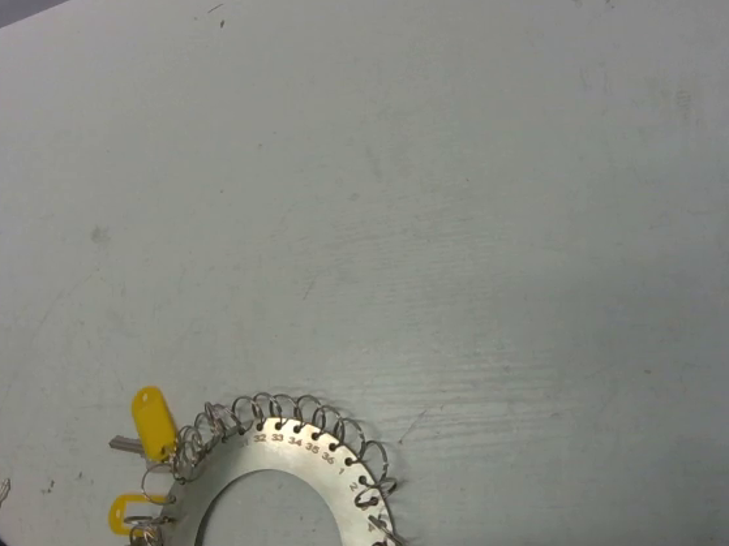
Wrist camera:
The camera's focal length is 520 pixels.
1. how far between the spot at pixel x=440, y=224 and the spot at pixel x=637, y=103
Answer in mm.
About 108 mm.
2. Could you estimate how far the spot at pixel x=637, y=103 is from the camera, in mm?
I'd say 239 mm.
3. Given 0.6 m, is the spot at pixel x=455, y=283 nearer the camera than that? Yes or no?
Yes
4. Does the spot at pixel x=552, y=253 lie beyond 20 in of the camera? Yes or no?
No
